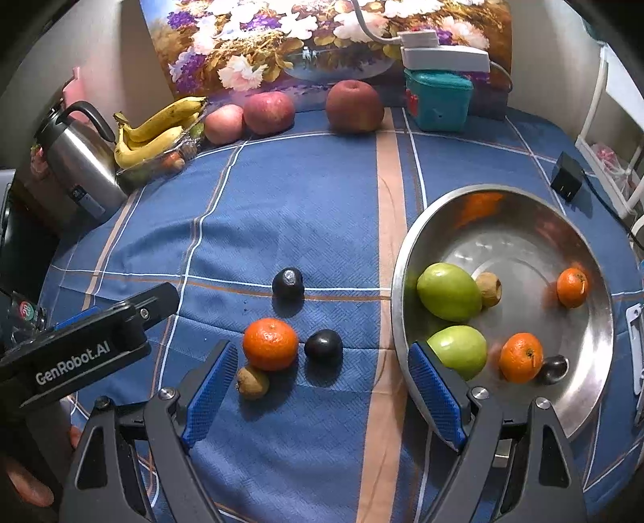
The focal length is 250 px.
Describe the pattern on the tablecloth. It has a plaid pattern of white, tan and brown lines crossing a blue background.
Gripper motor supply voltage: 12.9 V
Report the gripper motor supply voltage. 12.9 V
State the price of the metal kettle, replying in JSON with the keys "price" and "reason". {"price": null, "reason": "The price can't be told from the photo."}
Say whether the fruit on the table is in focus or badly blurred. In focus
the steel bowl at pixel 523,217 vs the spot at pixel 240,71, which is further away the spot at pixel 240,71
